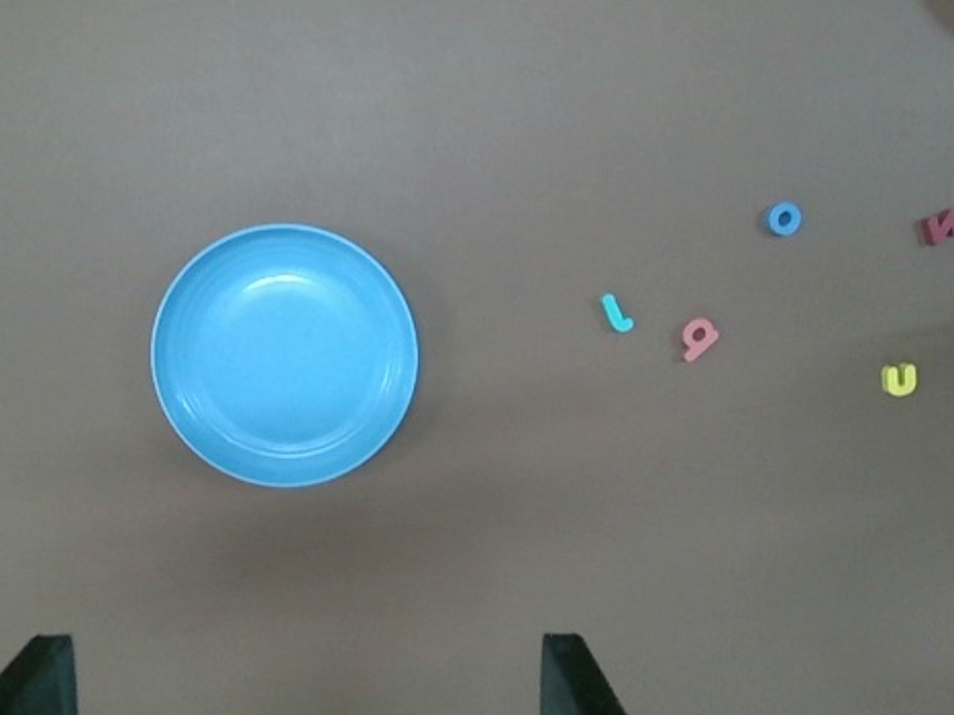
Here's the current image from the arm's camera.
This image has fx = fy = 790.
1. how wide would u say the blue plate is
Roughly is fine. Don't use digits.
Twenty centimetres.
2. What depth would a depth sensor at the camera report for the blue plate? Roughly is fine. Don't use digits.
Sixty centimetres.
